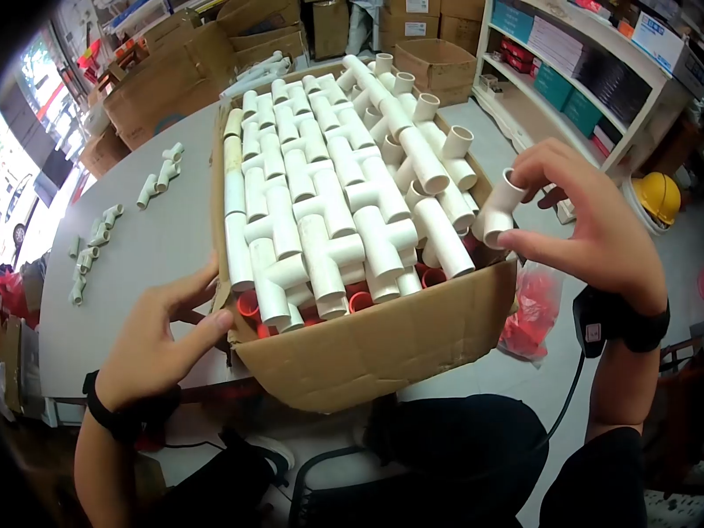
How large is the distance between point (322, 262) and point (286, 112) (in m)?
0.22

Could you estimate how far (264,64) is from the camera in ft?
3.61

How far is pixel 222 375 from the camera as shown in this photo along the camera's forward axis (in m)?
0.27

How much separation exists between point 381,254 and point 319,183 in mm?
94

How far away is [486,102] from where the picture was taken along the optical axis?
121.9cm

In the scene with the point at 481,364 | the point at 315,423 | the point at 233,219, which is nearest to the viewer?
the point at 233,219

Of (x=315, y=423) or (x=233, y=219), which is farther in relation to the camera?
(x=315, y=423)

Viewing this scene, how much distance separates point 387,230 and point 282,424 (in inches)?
23.94

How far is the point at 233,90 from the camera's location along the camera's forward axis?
1.01 m

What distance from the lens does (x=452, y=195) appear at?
0.22m

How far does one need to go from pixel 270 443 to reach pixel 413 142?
69.7 cm

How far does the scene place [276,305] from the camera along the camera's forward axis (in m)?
0.20

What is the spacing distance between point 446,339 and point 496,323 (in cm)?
5.2

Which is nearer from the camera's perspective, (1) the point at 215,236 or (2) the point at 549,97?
(1) the point at 215,236

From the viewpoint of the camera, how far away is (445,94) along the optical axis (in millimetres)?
1190

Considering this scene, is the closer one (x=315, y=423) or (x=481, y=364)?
(x=315, y=423)

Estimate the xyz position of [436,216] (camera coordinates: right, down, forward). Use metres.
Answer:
(0.068, -0.038, 0.209)

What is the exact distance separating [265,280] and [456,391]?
2.424 feet

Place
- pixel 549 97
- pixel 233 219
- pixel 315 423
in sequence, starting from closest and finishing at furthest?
pixel 233 219
pixel 315 423
pixel 549 97

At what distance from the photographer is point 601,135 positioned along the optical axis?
0.68 m

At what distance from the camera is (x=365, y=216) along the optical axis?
0.22 metres

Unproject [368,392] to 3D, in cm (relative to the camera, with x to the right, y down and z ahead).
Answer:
(1.3, 12.1, 23.5)

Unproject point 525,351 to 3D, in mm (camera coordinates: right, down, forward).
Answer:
(579, 300, 743)
